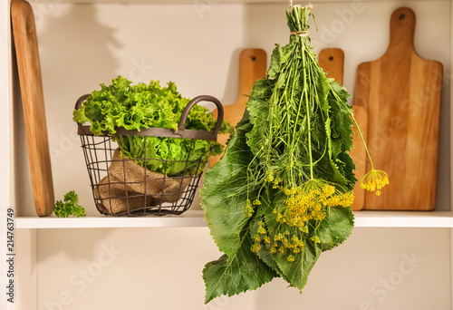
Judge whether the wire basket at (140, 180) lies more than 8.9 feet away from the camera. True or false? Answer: False
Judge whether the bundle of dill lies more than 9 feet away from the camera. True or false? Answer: False
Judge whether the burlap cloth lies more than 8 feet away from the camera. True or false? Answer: False
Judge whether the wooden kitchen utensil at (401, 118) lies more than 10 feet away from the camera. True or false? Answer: False
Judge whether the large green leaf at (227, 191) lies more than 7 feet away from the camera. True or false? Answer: False
